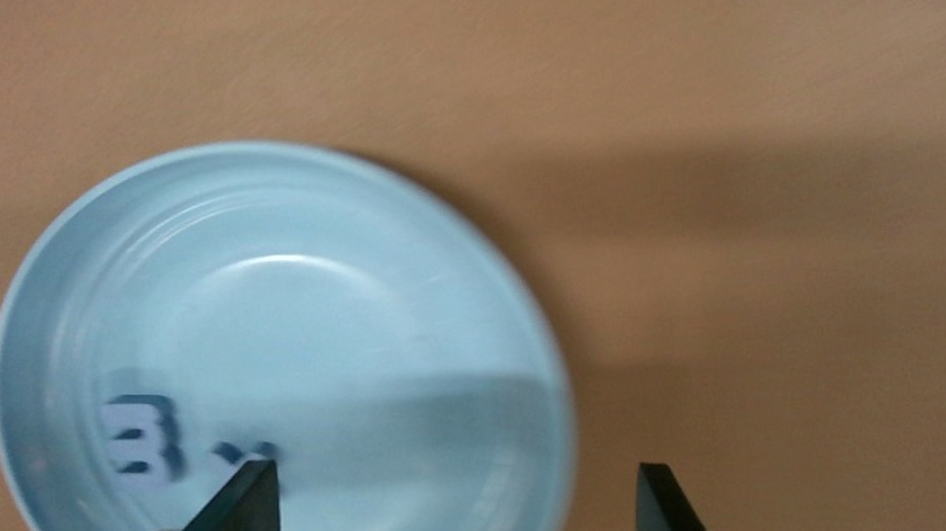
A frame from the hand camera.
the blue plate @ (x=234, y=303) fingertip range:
112mm
